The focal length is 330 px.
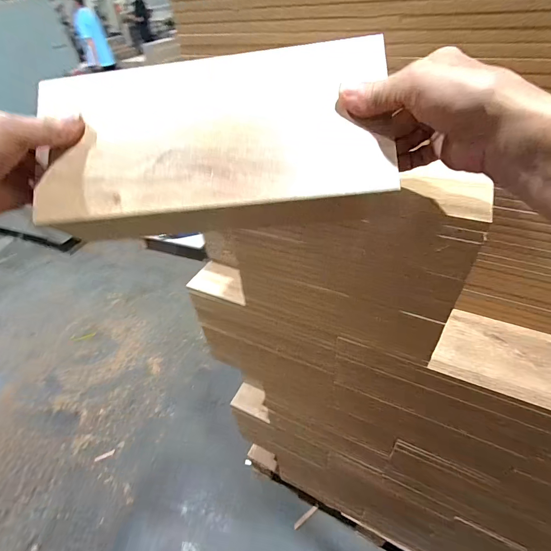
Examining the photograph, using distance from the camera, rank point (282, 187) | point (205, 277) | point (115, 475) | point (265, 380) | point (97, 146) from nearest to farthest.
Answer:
1. point (282, 187)
2. point (97, 146)
3. point (205, 277)
4. point (265, 380)
5. point (115, 475)

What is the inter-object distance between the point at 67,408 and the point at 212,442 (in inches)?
33.67

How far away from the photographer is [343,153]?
0.253 meters

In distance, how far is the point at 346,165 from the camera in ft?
0.822

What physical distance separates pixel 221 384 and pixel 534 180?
1.673 meters

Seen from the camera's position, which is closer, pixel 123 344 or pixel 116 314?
pixel 123 344

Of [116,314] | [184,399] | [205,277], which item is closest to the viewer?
[205,277]

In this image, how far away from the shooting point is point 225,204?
0.259m

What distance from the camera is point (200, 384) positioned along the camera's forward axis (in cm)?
175.2

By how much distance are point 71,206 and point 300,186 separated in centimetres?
19.1

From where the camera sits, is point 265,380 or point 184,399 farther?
point 184,399

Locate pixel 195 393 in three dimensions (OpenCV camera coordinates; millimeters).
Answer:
(-427, 626, 1733)

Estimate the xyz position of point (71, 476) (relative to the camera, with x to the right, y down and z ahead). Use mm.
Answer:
(-930, 915, 1481)

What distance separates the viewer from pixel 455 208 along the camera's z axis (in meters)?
0.317

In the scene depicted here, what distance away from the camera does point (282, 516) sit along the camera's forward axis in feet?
4.329

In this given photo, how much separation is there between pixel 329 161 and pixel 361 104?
4.5cm

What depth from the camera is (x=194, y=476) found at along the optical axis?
4.746 ft

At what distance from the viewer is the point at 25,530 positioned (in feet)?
4.394

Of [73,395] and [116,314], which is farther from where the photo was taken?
[116,314]

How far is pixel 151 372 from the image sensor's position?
185.8cm

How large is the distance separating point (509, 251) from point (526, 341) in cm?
14.3

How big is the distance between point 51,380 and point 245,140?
7.138ft

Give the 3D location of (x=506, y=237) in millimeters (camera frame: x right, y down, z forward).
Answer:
(317, -52, 446)
